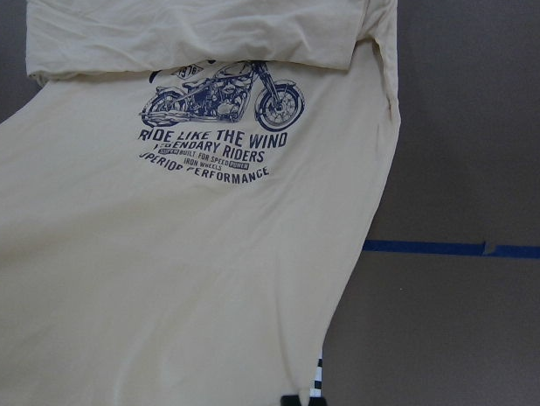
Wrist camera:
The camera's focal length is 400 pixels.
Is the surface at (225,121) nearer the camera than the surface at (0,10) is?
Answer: Yep.
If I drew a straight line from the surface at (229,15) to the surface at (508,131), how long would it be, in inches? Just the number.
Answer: 11.6
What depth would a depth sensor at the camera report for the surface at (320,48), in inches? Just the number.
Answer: 15.6
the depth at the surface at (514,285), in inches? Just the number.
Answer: 13.1
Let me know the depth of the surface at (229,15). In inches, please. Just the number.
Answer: 16.8
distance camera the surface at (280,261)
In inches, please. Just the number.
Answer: 14.6
